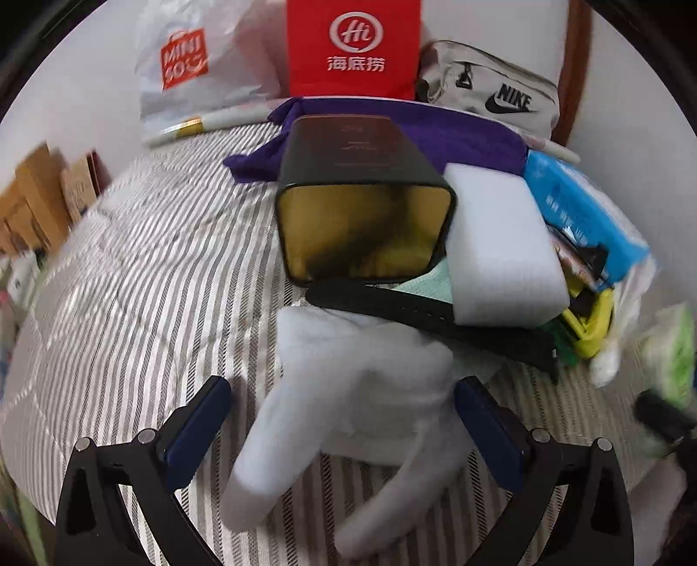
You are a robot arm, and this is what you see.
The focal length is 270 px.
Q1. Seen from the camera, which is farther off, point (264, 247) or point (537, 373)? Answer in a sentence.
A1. Point (264, 247) sits farther back.

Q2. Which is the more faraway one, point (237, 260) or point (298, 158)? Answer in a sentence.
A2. Point (237, 260) is more distant.

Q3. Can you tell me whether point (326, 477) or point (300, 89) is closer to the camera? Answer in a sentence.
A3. Point (326, 477) is nearer the lens.

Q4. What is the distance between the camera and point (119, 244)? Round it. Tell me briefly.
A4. Maybe 0.17 m.

